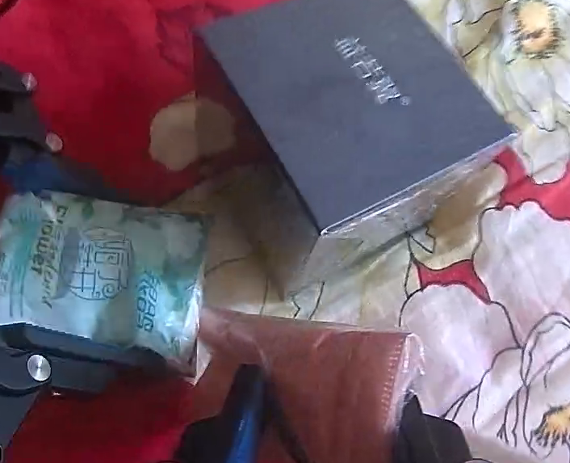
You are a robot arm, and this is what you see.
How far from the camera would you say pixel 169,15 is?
Relative to the camera, pixel 169,15 sits at a depth of 0.205 m.
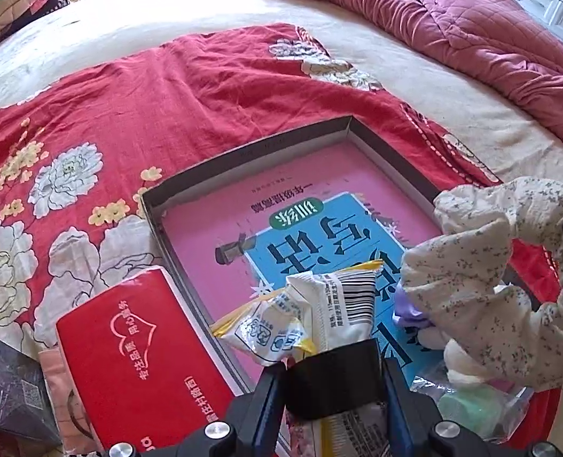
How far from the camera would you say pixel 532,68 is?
Relative to the camera, pixel 532,68 sits at a depth of 0.462 m.
